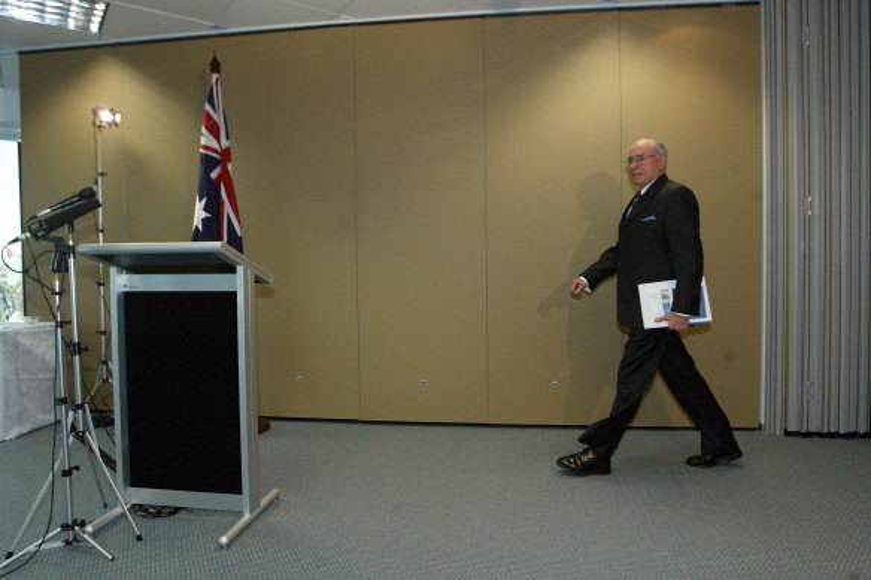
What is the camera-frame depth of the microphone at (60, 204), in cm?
203.7
